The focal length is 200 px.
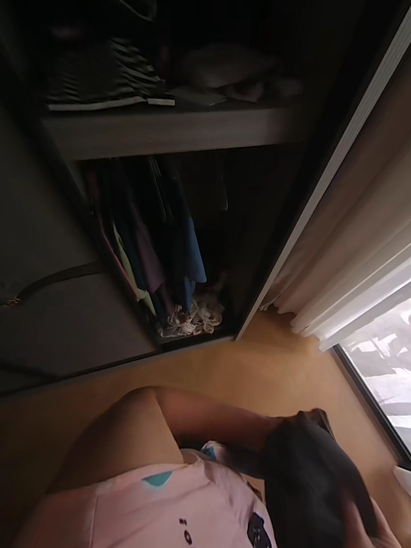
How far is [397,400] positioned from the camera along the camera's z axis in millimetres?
1341

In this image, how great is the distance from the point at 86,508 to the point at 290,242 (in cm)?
61.7

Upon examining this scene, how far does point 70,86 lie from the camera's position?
1.093 ft

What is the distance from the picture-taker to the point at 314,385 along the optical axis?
1264mm

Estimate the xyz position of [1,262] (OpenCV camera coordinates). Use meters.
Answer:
(-0.428, -0.024, 0.414)

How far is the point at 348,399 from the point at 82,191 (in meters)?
1.689

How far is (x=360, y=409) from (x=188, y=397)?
54.55 inches

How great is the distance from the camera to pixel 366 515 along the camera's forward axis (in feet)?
0.862

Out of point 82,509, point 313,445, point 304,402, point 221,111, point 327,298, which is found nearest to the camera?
point 82,509

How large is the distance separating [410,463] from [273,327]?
90.9 centimetres

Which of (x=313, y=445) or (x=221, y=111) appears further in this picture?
(x=221, y=111)

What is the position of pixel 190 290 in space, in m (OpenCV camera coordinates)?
(-0.073, 0.082, 0.951)

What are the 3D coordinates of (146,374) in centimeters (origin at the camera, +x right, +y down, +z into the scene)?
(-35.8, 60.4, 118.9)

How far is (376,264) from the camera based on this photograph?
796 mm

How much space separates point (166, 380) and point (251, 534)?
3.618ft

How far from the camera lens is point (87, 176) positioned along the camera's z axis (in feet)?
1.729

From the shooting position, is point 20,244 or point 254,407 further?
point 254,407

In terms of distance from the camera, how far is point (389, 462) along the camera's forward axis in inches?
41.42

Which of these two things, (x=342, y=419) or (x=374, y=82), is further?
(x=342, y=419)

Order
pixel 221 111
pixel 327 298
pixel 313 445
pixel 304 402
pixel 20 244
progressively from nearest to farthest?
pixel 313 445, pixel 221 111, pixel 20 244, pixel 327 298, pixel 304 402

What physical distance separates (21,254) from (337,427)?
171.8cm

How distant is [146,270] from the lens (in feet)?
2.150

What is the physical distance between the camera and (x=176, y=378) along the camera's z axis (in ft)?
3.995
